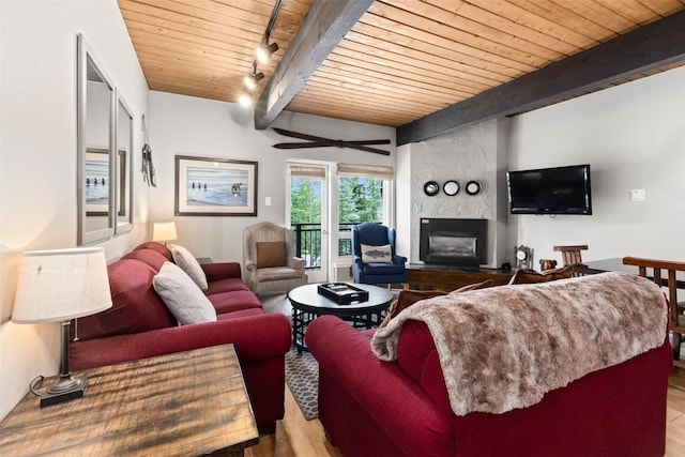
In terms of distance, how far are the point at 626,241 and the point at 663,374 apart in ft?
9.51

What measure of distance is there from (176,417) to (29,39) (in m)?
1.27

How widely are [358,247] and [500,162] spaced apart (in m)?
2.45

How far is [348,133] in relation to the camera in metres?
5.26

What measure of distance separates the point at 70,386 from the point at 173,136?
12.3ft

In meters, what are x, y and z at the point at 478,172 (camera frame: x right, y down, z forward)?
(2.04, -0.83, 5.04)

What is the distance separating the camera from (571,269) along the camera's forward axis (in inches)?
66.7

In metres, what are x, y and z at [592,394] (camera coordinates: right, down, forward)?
(0.90, 0.60, 1.21)

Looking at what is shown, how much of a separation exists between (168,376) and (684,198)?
4516 millimetres

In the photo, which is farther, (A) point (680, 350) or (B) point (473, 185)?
(B) point (473, 185)

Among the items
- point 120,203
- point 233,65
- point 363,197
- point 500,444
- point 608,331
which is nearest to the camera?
point 500,444

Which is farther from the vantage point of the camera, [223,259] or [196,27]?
[223,259]

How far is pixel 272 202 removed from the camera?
4.76m

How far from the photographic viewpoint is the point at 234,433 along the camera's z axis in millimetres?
866

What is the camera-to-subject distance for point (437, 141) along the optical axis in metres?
5.23

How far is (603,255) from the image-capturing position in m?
3.96

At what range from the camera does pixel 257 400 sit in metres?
1.65

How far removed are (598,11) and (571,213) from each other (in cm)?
229

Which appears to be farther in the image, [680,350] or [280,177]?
[280,177]

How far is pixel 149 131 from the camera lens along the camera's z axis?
4.01 m

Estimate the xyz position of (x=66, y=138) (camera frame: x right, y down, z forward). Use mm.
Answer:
(-1145, -374, 1401)

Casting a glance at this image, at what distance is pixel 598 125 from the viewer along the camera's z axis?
3.96 m

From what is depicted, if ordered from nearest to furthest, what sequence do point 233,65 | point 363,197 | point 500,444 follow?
1. point 500,444
2. point 233,65
3. point 363,197
